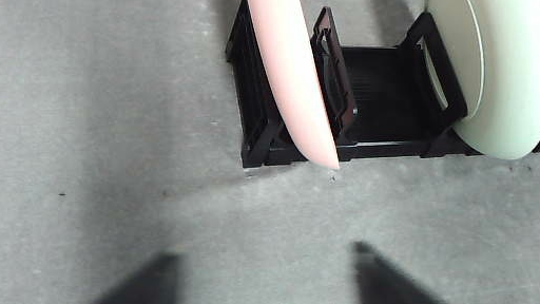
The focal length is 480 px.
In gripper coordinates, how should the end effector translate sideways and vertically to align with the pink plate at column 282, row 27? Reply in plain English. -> The in-plane displacement from the gripper axis to the pink plate at column 282, row 27 amounts to 7 mm to the right and 38 mm up.
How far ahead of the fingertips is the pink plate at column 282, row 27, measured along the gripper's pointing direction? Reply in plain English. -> The remaining forward travel before the fingers are even with the pink plate at column 282, row 27 is 168 mm.
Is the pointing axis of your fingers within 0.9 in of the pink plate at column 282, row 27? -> no
